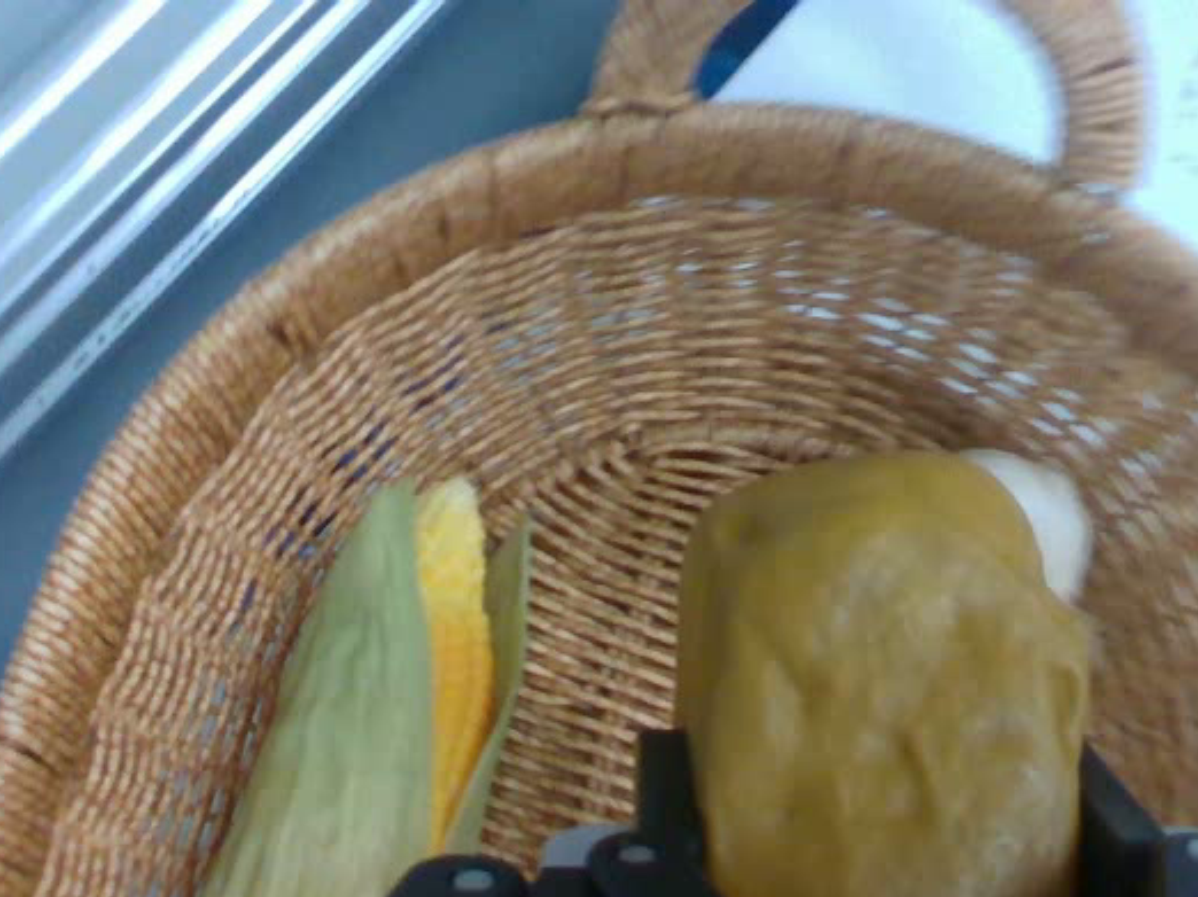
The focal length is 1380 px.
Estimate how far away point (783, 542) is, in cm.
16.1
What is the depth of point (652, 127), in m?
0.283
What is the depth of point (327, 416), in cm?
30.7
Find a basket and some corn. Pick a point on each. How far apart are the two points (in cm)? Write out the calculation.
Basket: at (657, 299), depth ~ 32.3 cm
Corn: at (448, 521), depth ~ 29.8 cm
Difference in the image plane ~ 6.9 cm
Depth difference = 32.3 - 29.8 = 2.5 cm
Total distance = sqrt(difference in the image plane**2 + depth difference**2) = sqrt(6.9**2 + 2.5**2) = 7.3 cm
